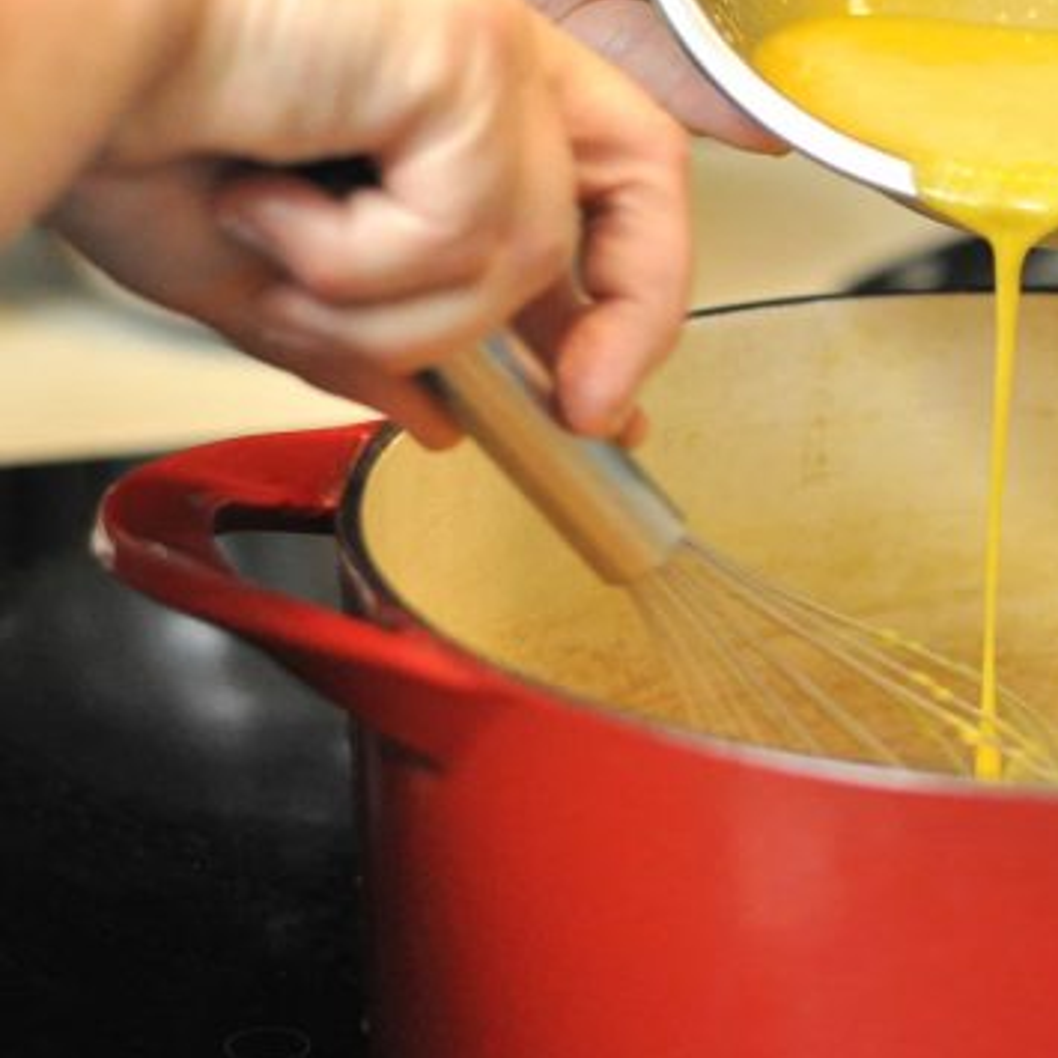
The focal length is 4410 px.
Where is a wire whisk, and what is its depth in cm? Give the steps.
Location: (734, 609)
Edges: (430, 382), (1056, 782)
Apparent size = √((1056 − 430)² + (782 − 382)²) = 743 px
Physical size ≈ 14.8 cm
Distance = focal length × physical size / apparent size = 4410 × 14.8 / 743 = 87.8 cm
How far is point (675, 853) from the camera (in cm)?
69.8
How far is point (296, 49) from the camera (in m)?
0.680
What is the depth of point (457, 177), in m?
0.694
